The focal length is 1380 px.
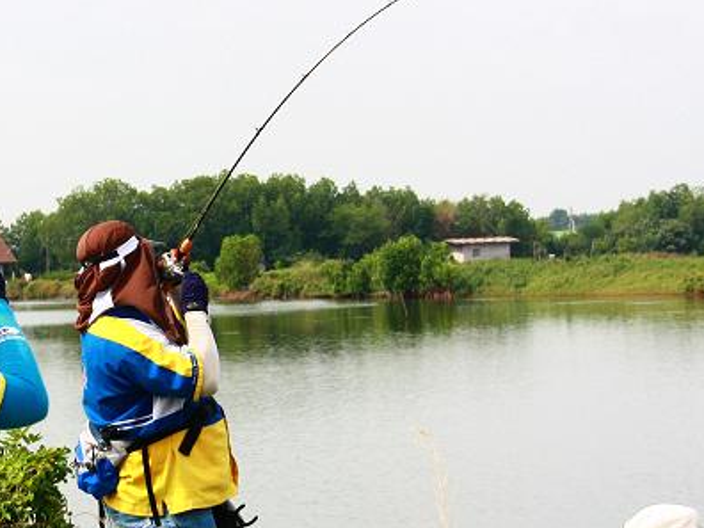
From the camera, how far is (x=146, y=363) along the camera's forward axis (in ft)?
14.5

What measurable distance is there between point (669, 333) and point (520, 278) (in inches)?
1153

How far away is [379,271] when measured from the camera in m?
59.5

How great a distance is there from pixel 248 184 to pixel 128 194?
31.7 metres

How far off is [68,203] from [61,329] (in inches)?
847

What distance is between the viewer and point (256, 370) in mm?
24804

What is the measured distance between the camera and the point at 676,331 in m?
32.9

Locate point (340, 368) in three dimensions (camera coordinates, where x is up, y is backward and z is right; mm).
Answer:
(-1892, -24891, -214)

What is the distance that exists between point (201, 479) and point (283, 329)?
109ft

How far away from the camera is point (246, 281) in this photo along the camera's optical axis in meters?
59.8

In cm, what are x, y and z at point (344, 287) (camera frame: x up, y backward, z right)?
(-104, -6146, -38)

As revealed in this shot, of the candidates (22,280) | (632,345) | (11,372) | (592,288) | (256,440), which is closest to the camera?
(11,372)

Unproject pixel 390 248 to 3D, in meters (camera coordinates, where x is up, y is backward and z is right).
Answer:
(0.65, -58.66, 1.56)

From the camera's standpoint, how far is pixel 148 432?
14.8 ft

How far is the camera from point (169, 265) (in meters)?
4.93

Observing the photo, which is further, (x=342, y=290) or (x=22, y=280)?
(x=342, y=290)

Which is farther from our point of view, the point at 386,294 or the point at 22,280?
the point at 386,294

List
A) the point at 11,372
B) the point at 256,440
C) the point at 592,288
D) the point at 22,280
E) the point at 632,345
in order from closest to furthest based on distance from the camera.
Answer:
1. the point at 11,372
2. the point at 22,280
3. the point at 256,440
4. the point at 632,345
5. the point at 592,288

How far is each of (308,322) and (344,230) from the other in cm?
2718

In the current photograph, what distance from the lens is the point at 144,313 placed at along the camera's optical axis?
455 centimetres

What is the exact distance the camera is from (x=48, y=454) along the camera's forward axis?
803cm

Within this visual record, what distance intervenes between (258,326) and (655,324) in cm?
1115
